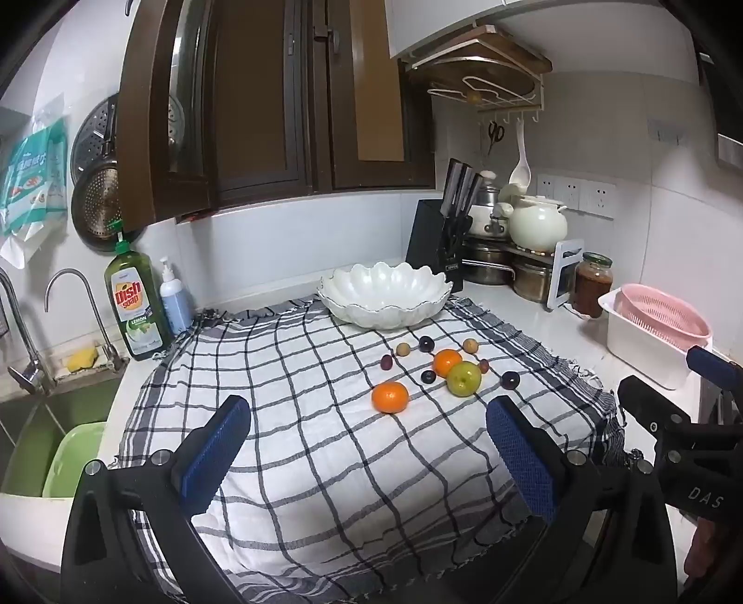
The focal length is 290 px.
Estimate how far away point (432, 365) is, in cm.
44.3
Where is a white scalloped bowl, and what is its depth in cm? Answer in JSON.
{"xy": [383, 296], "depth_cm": 69.2}
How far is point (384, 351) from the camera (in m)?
0.486
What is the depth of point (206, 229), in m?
0.553
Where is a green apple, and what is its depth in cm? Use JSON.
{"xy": [465, 376], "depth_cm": 35.7}
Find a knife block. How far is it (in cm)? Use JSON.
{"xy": [437, 238], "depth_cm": 63.8}
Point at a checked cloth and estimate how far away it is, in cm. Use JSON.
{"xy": [339, 500], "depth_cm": 24.1}
